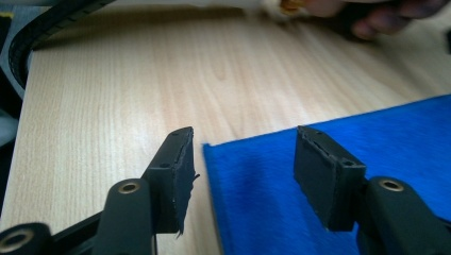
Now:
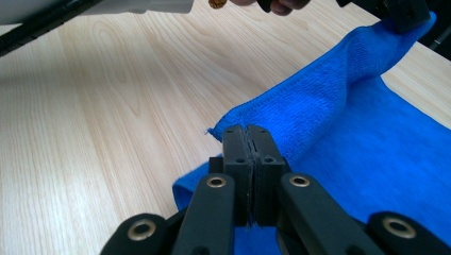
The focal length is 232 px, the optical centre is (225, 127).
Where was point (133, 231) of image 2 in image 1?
on the gripper
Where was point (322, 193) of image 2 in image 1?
on the gripper
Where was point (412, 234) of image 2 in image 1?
on the gripper
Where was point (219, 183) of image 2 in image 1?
on the gripper
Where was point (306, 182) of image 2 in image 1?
on the gripper
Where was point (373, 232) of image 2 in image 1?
on the gripper
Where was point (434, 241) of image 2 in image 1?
on the gripper
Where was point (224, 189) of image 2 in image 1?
on the gripper
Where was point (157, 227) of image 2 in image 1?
on the gripper
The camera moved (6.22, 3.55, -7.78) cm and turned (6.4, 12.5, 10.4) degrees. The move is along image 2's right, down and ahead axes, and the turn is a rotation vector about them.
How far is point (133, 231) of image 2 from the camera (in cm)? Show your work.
Match in image 1: it moves with the camera, so can't triangulate
Depth by eye: about 5.5 cm
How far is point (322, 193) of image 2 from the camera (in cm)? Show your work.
Match in image 1: it moves with the camera, so can't triangulate
Depth by eye: about 6.3 cm
